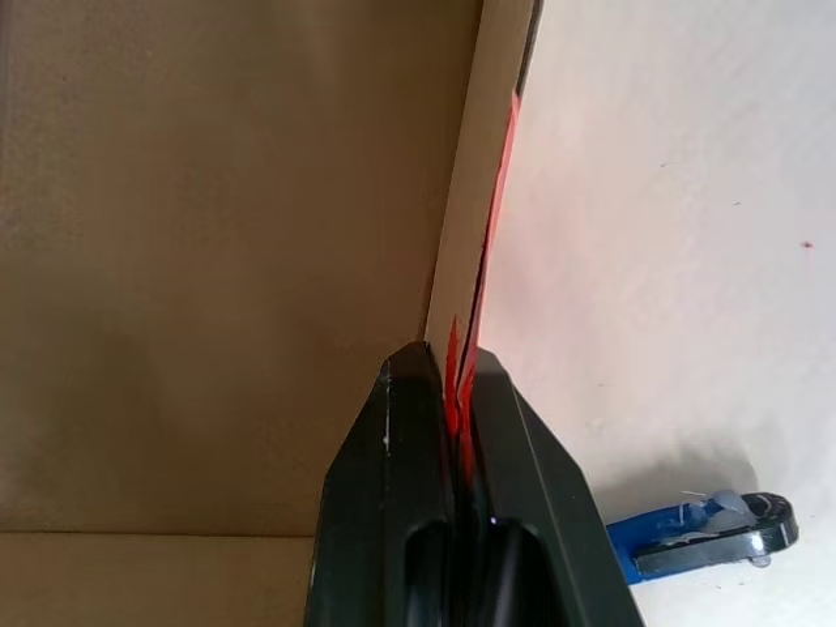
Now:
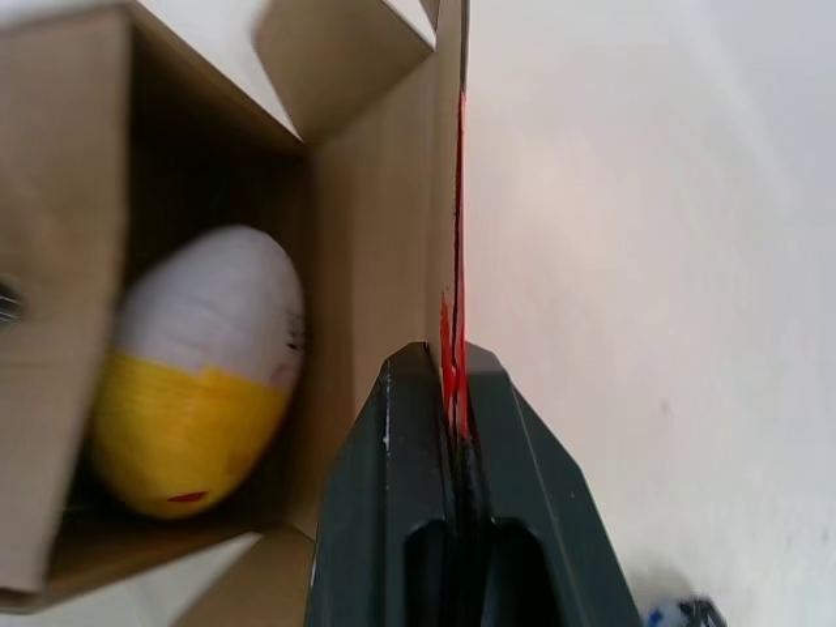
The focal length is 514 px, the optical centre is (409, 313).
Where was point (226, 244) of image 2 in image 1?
out of view
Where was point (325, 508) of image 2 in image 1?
on the gripper
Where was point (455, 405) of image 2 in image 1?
on the gripper
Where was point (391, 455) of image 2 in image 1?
on the gripper
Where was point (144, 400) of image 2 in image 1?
out of view
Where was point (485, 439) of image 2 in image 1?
on the gripper
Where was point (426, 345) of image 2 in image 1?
on the gripper
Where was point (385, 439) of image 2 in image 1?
on the gripper
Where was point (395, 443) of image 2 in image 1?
on the gripper
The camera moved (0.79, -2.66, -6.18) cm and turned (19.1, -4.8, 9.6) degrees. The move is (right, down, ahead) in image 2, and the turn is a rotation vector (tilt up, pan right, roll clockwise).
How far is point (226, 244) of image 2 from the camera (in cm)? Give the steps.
In image 1: out of view, so can't triangulate
Estimated depth ≈ 12.8 cm
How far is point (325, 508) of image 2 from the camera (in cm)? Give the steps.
In image 1: it moves with the camera, so can't triangulate
Estimated depth ≈ 5.8 cm
